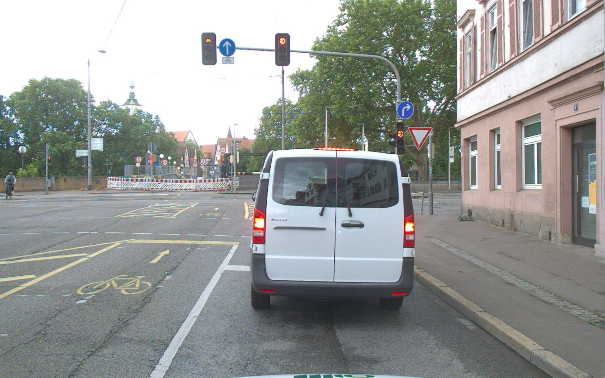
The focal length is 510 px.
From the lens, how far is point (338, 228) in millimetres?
5451

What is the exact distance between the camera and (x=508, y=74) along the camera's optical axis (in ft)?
48.1

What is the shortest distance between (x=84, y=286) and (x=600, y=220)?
9247 mm

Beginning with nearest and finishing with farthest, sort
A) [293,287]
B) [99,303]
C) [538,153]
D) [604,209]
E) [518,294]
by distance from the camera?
[293,287] < [99,303] < [518,294] < [604,209] < [538,153]

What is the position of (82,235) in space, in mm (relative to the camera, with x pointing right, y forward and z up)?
(-5592, 12633, -1175)

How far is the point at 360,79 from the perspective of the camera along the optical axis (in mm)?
48240

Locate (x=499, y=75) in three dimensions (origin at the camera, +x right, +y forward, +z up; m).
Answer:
(5.77, 15.28, 3.16)

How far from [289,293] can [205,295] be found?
1978 millimetres

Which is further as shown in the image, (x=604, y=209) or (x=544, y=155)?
(x=544, y=155)

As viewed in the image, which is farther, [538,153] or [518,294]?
[538,153]

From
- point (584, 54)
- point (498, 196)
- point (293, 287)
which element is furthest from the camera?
point (498, 196)

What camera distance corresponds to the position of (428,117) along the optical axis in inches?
2062

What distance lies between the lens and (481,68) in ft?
54.9

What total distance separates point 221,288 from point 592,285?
17.8 ft

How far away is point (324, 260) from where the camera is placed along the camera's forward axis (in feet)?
17.8

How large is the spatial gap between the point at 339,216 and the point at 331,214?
9 cm

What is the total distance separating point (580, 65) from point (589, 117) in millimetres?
1068

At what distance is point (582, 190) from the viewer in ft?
35.9

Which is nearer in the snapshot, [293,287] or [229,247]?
[293,287]

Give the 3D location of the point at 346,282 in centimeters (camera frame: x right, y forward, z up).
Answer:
(42, 542, -98)

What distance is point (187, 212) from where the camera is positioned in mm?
20265

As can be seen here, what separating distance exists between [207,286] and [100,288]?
4.85 feet

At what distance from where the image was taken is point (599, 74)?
391 inches
